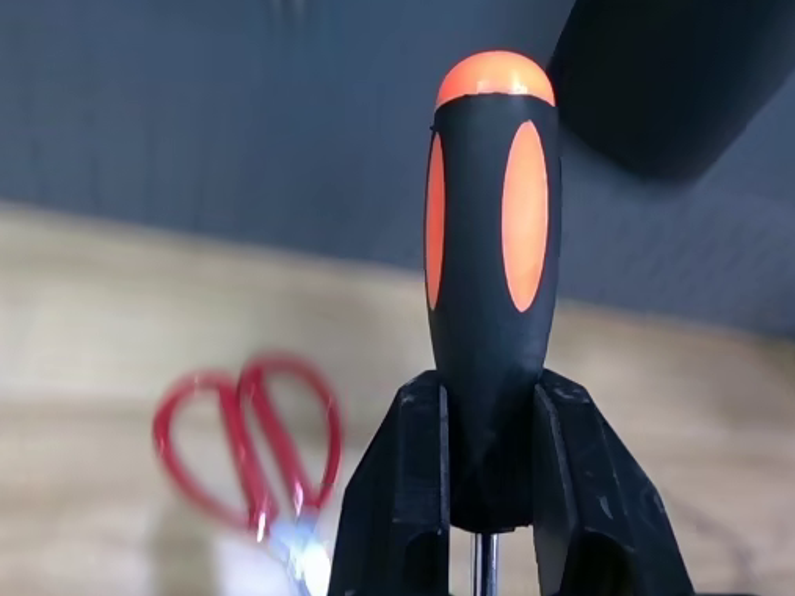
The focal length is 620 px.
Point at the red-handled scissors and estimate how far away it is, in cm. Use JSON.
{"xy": [248, 388], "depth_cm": 33.6}
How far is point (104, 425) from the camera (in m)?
0.298
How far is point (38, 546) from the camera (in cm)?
26.2
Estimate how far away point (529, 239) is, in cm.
11.3
